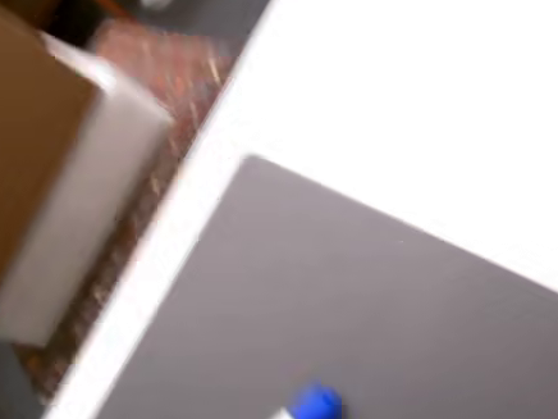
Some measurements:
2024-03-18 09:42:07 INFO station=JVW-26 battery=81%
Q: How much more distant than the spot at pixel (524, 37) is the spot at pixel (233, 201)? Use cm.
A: Around 8.4 cm.
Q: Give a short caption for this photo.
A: Tilted view of a grey panel on a white table
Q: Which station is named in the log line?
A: JVW-26
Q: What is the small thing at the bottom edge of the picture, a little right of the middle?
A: A blue-and-white object, likely a marker
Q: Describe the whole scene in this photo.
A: A flat grey panel or mat with a rounded corner lies on a bright white surface, seen at a tilt. The tip of something blue and white pokes in at the bottom edge. To the left, past the edge of the white surface, are a blurry brown and off-white boxy object and a reddish-brown patterned floor or rug.
